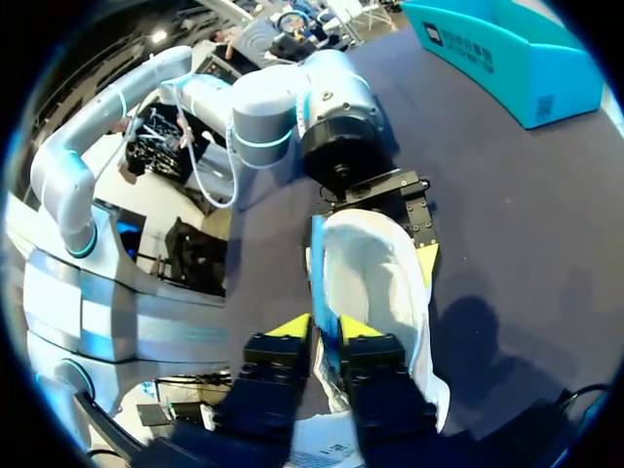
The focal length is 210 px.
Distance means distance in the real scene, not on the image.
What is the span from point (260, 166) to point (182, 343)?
2.008 ft

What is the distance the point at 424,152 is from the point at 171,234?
2206mm

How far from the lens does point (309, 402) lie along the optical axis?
23.1 centimetres

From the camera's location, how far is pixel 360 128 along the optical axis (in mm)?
149

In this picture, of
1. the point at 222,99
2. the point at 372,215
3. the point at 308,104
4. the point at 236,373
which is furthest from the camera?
the point at 236,373

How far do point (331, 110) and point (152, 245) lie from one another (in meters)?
2.940

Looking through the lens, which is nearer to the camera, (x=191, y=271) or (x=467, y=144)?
(x=467, y=144)

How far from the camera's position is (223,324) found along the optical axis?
65.4 cm

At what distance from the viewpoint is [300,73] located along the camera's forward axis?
0.737ft

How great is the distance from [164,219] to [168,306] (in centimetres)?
249.4

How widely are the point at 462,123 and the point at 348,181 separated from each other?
0.701ft

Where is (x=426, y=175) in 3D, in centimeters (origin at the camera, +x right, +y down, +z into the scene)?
(13.0, -8.2, 23.4)

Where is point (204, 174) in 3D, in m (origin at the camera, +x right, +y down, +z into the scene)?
(-0.924, -0.501, 1.314)

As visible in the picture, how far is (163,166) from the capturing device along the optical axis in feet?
3.563

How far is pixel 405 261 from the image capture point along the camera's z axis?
0.439 ft

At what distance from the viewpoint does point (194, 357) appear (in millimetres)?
526

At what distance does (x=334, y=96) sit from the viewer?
20.2 cm

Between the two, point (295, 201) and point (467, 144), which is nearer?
point (467, 144)

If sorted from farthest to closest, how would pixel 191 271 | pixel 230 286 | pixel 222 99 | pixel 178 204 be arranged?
pixel 178 204
pixel 191 271
pixel 230 286
pixel 222 99

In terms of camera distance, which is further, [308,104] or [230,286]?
[230,286]

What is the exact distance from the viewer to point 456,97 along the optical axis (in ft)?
0.739

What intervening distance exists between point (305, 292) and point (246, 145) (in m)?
0.248

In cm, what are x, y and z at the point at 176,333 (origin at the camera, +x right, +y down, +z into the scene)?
(-48.0, 30.4, 48.4)
